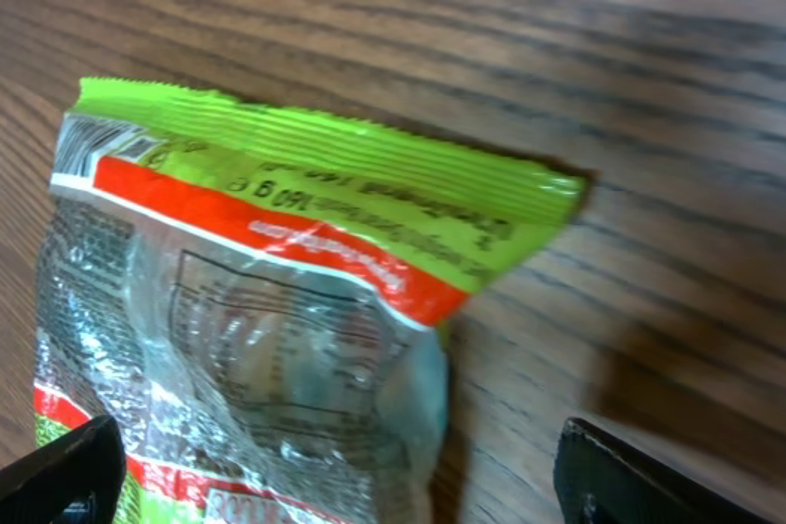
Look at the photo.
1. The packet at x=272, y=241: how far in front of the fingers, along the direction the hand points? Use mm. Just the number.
15
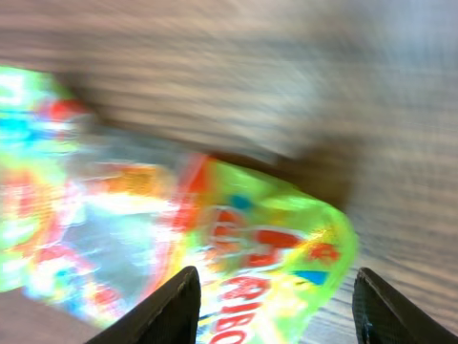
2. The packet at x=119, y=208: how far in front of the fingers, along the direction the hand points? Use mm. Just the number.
56
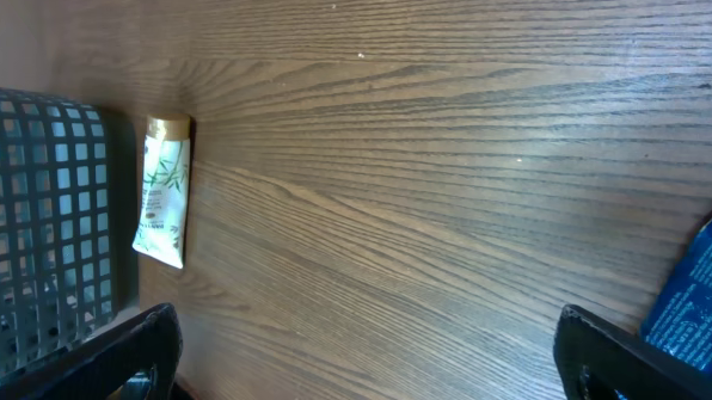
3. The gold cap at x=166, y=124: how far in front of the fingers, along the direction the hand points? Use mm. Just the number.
366
